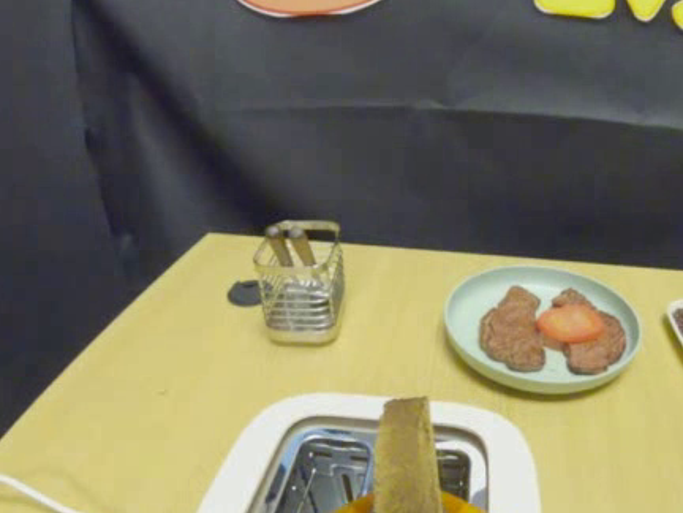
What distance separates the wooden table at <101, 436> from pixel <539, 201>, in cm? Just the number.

65.8

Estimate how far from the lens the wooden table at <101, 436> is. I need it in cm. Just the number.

37.9

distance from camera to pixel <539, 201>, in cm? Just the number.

70.8

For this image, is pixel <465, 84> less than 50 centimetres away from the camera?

No.

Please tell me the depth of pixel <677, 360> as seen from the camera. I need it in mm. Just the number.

420

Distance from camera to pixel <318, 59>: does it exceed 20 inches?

Yes.

